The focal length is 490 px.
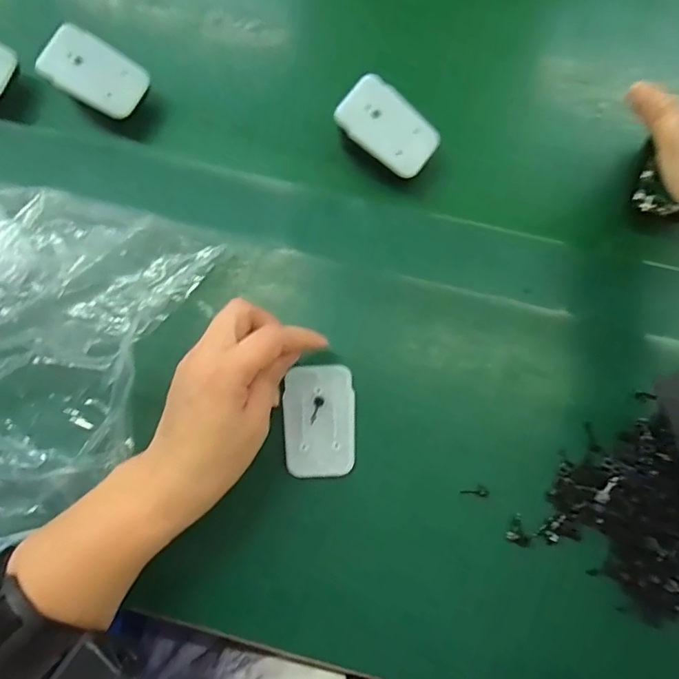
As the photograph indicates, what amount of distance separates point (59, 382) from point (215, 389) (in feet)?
0.436

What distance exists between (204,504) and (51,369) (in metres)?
0.142

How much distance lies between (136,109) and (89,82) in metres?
0.033

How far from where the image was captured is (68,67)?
0.341 meters

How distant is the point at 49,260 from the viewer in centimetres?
33.7

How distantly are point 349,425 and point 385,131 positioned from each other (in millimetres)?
200

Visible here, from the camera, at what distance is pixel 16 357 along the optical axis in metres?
0.328

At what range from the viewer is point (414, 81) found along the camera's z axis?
0.679 meters

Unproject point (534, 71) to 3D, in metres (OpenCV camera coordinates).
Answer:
(0.264, -0.364, 0.670)

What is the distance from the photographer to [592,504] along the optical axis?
1.002ft

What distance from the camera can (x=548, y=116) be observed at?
2.292 feet

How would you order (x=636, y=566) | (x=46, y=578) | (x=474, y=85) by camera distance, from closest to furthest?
(x=46, y=578)
(x=636, y=566)
(x=474, y=85)

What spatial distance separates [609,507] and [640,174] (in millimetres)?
223

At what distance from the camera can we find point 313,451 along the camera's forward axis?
315 millimetres

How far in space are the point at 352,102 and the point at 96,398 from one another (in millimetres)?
259

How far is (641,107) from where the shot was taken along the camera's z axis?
0.305 m

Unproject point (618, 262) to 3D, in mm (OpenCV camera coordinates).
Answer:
(201, -56, 356)

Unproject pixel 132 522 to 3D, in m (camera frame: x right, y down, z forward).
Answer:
(-0.105, 0.093, 0.250)

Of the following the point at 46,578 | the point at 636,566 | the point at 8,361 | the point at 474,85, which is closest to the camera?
the point at 46,578

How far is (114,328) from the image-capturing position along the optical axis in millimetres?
337

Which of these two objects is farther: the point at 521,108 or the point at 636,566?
the point at 521,108
